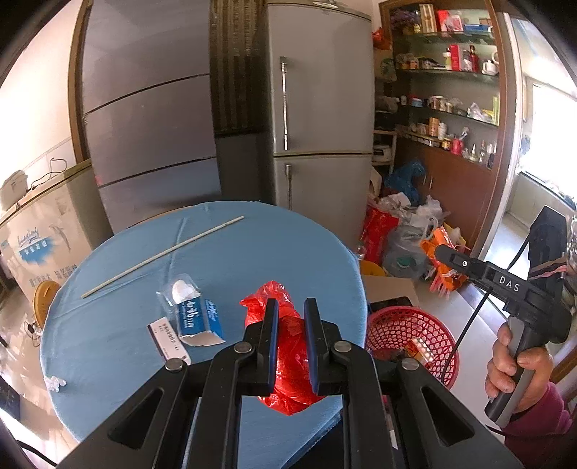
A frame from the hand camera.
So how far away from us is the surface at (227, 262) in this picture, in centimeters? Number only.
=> 52.3
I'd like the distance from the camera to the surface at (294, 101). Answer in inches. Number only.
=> 30.6
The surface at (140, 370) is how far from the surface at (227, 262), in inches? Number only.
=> 12.7
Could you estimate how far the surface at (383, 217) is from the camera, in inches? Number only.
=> 45.8
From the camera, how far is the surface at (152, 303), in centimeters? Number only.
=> 40.9
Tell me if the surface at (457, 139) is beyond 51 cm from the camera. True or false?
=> True
